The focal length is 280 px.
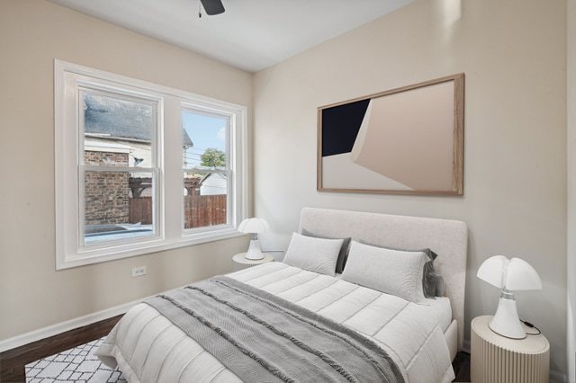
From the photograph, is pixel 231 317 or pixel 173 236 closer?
pixel 231 317

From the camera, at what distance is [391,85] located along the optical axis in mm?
2672

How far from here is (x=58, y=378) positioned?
1977 mm

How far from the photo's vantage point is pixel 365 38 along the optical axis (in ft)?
9.32

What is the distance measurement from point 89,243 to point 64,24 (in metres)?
2.06

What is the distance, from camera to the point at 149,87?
309 cm

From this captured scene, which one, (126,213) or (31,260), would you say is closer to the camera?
(31,260)

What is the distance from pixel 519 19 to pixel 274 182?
9.28 ft

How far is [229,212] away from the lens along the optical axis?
407cm

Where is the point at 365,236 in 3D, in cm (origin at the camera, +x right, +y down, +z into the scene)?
(75, 44, 270)

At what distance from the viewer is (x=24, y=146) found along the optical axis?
2377mm

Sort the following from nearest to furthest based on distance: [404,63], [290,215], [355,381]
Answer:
[355,381], [404,63], [290,215]

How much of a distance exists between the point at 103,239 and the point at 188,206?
989 mm

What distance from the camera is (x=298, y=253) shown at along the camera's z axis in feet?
9.24

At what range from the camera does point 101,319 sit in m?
2.79

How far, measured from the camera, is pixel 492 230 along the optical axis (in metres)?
2.13

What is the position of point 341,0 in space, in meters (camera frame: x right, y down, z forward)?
(0.47, -1.69, 2.47)

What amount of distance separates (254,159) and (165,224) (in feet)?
5.09

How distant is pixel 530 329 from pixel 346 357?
4.34ft

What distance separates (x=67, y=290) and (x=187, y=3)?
9.36 ft

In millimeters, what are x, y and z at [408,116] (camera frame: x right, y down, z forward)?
(1096, -686, 2553)

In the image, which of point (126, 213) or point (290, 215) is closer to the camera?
point (126, 213)

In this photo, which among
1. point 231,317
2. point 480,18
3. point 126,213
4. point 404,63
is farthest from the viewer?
point 126,213
